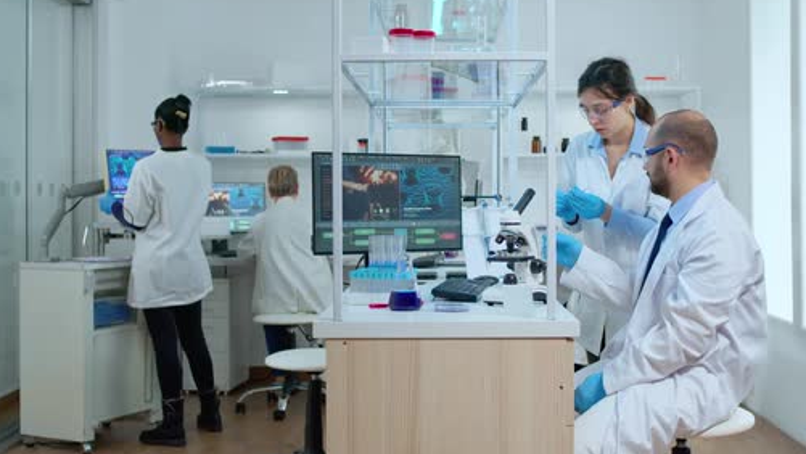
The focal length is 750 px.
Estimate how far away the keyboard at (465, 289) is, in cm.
192.2
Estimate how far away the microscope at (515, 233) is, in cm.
238.1
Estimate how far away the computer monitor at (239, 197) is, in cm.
495.7
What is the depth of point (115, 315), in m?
3.48
